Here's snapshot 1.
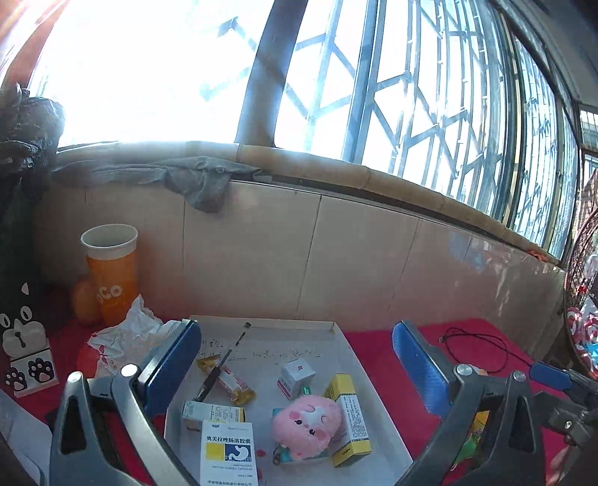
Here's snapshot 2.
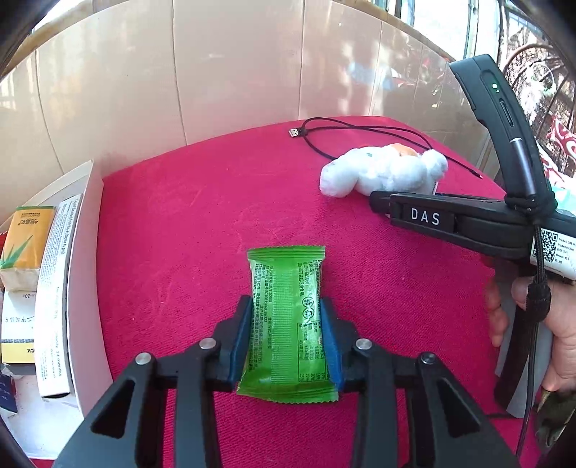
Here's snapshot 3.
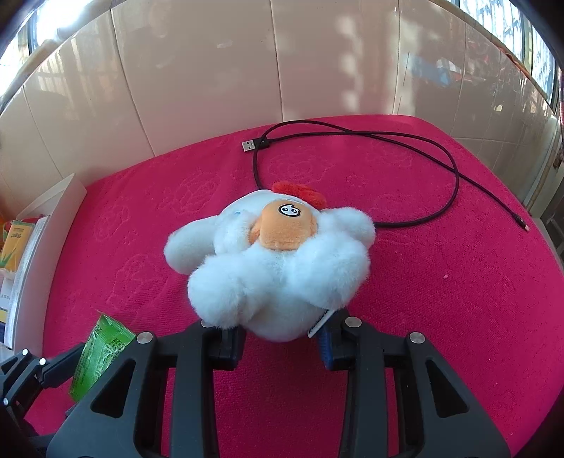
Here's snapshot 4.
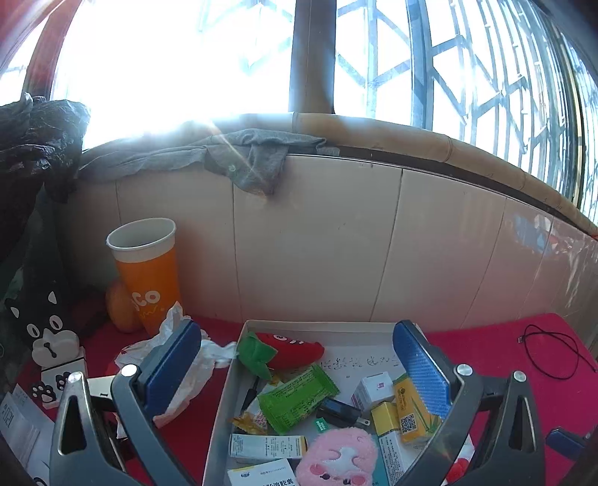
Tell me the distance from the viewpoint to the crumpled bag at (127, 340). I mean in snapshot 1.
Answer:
Around 181 millimeters
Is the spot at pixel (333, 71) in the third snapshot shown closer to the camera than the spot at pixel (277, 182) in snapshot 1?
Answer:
Yep
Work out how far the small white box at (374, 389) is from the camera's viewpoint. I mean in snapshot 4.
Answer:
Around 195 millimeters
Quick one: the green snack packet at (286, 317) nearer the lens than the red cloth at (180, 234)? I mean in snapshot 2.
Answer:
Yep
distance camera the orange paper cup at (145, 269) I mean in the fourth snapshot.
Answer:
Around 205 millimeters
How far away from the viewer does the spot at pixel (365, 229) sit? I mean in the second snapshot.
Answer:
Around 176 millimeters
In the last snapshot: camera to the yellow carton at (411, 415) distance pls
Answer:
Around 151 millimeters
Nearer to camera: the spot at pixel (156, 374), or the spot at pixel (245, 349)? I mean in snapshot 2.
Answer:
The spot at pixel (156, 374)
